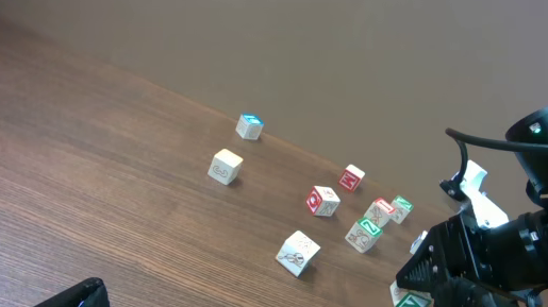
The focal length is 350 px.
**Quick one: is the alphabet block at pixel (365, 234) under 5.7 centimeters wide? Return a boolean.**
True

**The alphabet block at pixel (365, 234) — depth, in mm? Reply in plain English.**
The z-distance from the camera to the alphabet block at pixel (365, 234) is 431 millimeters.

